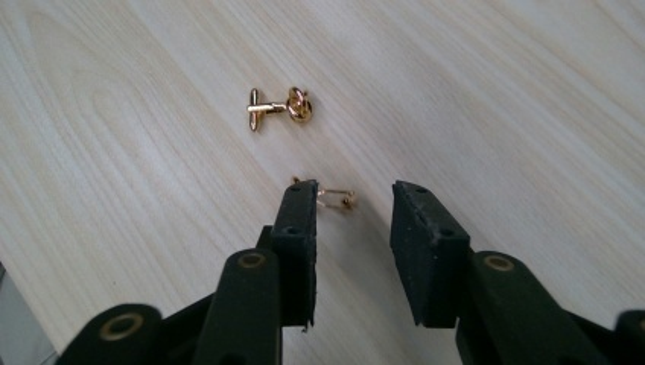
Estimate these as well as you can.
From this vantage point, how far off is pixel column 429, row 75 (m)? Tell me briefly. -> In this image, the depth of pixel column 429, row 75 is roughly 0.131 meters.
Tell me the distance from the viewpoint to pixel column 610, row 184. Use m. Tell me briefly. -> Pixel column 610, row 184 has a depth from the camera of 0.121 meters.
Could you estimate how far pixel column 513, row 161 is from the camera (m)? Tell me briefly. -> The distance from the camera to pixel column 513, row 161 is 0.125 meters.
how far pixel column 610, row 184 from pixel column 490, row 175
Use m. Tell me briefly. -> From pixel column 610, row 184 to pixel column 490, row 175 it is 0.043 meters.
Where along the depth axis is pixel column 63, row 247, counting from the camera (m)? Tell me briefly. -> The estimated depth of pixel column 63, row 247 from the camera is 0.132 meters.
